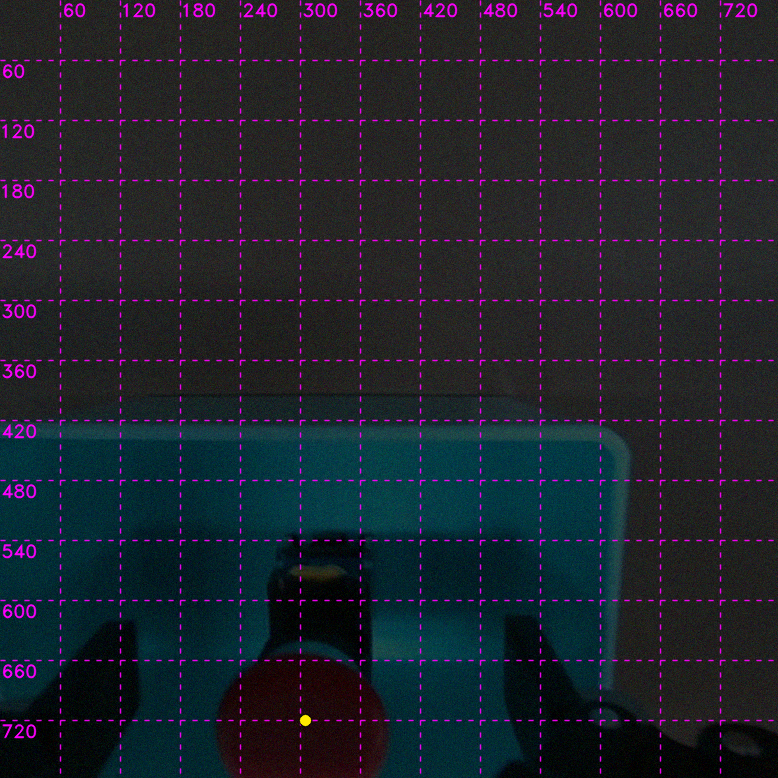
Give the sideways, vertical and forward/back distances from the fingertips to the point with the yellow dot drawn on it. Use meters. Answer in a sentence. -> I'd say 0.003 m to the left, 0.010 m down and 0.022 m back.
